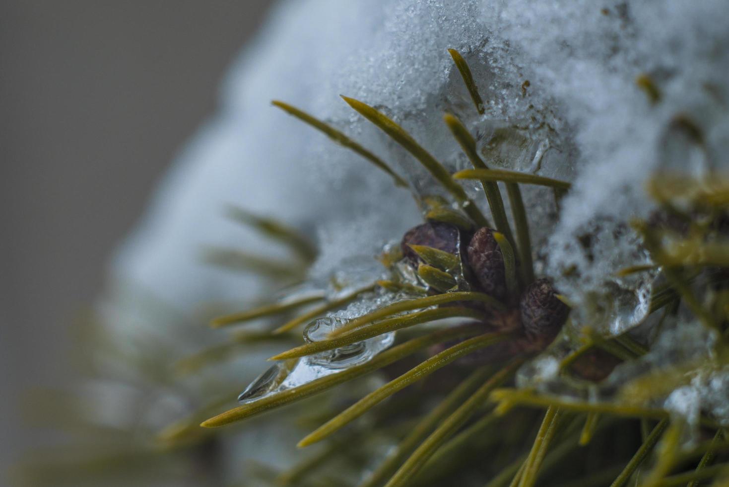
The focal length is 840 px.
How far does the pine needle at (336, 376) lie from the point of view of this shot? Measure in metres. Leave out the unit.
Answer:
0.067
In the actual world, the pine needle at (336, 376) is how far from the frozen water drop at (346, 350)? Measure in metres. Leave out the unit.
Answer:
0.004
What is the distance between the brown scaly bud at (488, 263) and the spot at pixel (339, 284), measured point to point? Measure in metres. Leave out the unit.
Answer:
0.015
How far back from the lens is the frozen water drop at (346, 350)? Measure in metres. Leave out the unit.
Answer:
0.070
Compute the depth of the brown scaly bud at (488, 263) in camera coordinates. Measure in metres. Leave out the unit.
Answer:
0.070
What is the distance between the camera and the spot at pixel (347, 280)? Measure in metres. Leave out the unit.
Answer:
0.078
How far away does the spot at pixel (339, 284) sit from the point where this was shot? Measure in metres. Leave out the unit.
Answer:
0.079
